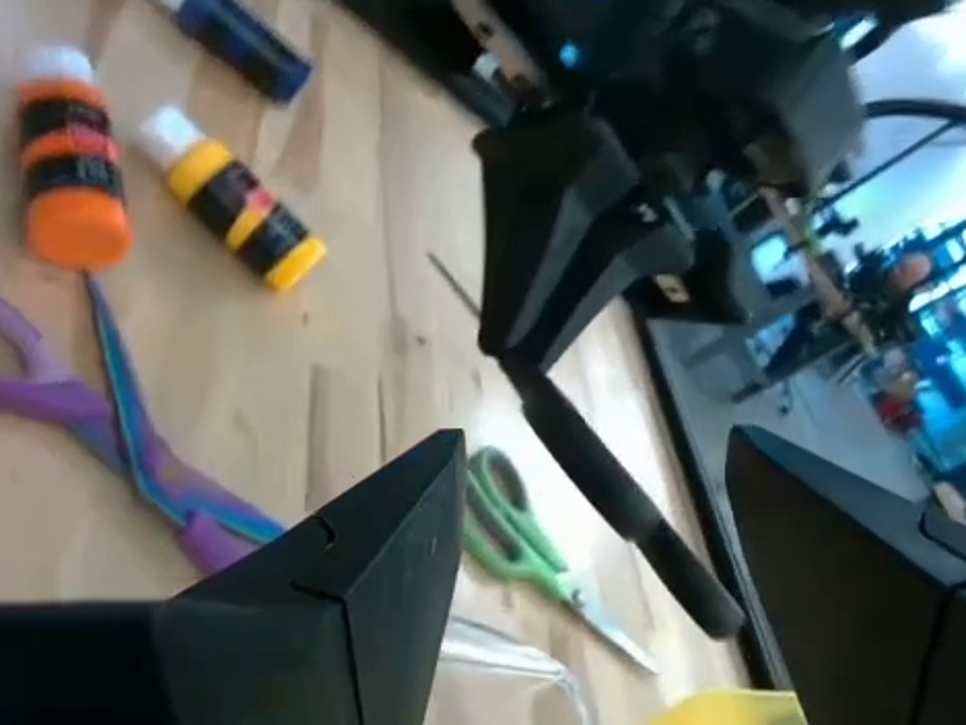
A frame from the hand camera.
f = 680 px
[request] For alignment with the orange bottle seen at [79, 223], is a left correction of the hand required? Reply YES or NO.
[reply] YES.
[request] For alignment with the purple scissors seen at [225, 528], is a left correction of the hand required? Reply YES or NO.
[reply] YES.
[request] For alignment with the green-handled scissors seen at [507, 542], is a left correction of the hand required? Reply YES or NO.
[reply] YES.
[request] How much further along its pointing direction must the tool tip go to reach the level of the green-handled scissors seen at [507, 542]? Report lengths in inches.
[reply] 8.9 inches.
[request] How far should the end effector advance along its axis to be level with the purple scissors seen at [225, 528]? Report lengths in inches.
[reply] 4.8 inches.
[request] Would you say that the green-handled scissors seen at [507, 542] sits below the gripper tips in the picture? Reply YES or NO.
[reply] YES.
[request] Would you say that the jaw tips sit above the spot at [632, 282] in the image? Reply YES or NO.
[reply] NO.
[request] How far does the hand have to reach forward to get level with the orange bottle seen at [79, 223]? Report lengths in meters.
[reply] 0.157 meters.
